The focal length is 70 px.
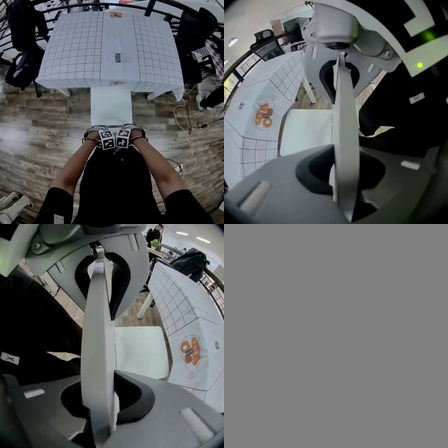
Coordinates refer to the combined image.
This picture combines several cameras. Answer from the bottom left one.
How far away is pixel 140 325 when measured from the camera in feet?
3.200

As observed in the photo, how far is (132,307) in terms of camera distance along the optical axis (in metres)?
1.078

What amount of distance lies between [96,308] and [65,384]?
7.7 cm

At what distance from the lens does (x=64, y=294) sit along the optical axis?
3.910 feet

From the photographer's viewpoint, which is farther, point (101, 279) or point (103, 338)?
point (101, 279)

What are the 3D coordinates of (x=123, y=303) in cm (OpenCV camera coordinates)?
(1.4, -4.1, 8.2)

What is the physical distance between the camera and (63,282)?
0.162ft

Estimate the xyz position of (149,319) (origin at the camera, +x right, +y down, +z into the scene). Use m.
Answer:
(0.607, -0.256, 1.012)

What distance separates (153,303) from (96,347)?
4.764 feet

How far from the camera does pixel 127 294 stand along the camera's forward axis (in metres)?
0.071

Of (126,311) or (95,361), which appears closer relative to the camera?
(95,361)

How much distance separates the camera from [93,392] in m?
0.040

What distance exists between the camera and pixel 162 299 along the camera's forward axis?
1.285 feet

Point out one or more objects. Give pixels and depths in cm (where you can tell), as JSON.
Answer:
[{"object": "seat", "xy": [140, 350]}, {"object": "backrest", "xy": [98, 332], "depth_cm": 5.6}]

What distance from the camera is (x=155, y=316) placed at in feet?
3.411

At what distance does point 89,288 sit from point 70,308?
4.190ft

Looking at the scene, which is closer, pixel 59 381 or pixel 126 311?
pixel 59 381

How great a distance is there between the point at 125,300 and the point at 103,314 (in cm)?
3.7
